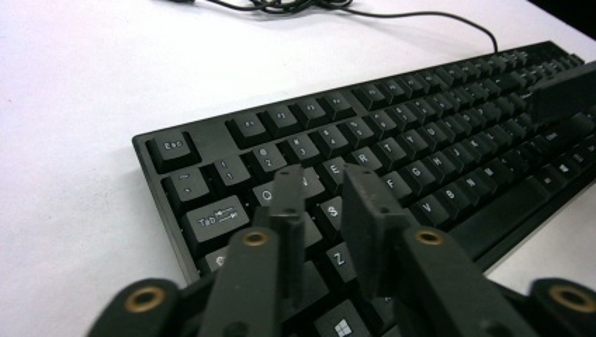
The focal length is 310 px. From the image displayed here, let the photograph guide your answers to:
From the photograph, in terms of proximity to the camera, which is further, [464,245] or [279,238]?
[464,245]

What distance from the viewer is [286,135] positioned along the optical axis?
6.29 inches

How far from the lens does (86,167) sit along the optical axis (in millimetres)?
143

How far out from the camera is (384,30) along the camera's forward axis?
302 mm

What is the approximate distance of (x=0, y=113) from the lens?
150 mm

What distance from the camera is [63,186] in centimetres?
13.5

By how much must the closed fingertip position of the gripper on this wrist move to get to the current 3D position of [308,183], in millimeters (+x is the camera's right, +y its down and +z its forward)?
(-5, -1, 27)

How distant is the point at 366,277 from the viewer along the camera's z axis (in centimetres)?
8.1

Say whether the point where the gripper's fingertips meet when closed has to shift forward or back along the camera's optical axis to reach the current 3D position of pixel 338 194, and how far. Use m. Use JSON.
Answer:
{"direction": "forward", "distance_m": 0.033}

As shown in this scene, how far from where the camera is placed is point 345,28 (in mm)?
285

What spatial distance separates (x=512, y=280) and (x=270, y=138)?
5.80 inches

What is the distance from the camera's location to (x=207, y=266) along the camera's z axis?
103 millimetres

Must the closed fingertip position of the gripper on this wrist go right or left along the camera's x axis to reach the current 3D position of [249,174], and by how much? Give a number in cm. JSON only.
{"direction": "left", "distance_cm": 3.1}

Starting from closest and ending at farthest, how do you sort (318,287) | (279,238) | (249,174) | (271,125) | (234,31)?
1. (279,238)
2. (318,287)
3. (249,174)
4. (271,125)
5. (234,31)

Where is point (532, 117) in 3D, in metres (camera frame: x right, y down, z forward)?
(0.138, -0.031, 0.179)

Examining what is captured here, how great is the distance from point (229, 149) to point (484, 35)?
352mm

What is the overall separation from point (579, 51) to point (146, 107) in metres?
0.512

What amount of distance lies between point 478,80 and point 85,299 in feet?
0.912

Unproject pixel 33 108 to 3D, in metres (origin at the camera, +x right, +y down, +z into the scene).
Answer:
(-0.136, -0.031, 0.155)

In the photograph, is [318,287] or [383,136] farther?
[383,136]

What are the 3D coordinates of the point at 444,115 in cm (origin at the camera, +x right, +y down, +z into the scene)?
(9.8, -3.6, 20.4)

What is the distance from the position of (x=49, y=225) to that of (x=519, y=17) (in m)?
0.552

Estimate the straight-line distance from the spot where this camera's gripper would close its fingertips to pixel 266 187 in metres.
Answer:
0.031

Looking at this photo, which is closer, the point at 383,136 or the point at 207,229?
the point at 207,229

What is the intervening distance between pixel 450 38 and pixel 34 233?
0.375 meters

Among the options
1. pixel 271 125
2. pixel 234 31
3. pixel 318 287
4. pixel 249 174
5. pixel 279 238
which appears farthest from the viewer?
pixel 234 31

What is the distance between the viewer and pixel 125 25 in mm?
214
